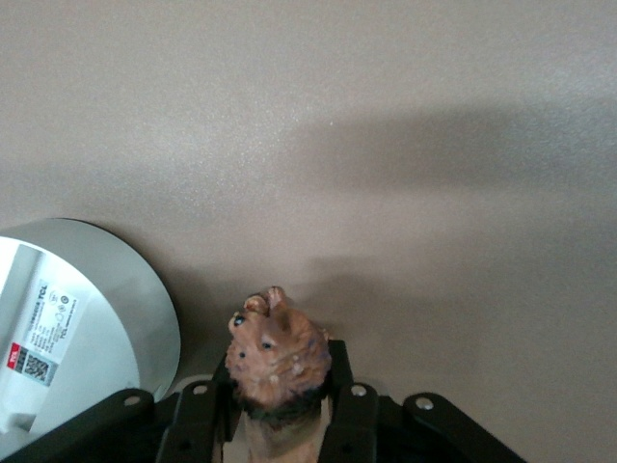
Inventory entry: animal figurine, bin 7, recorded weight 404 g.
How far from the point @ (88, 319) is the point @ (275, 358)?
Roughly 92 millimetres in a straight line.
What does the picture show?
A brown animal figurine sits between black gripper fingers over a plain greyish-beige surface, with a round white object at the left.
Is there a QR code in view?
Yes, on the white object.
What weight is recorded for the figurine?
The recorded weight is 404 g.
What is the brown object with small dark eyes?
It is a small animal figurine.
